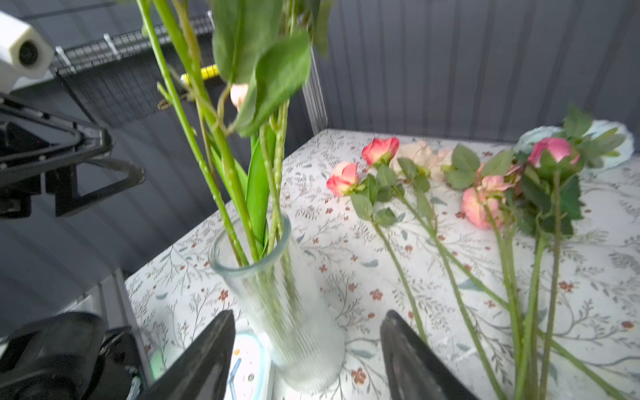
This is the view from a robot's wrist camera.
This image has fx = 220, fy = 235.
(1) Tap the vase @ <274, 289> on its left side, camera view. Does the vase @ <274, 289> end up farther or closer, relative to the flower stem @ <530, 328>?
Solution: closer
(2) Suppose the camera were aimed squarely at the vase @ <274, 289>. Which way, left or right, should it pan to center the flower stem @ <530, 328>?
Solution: right
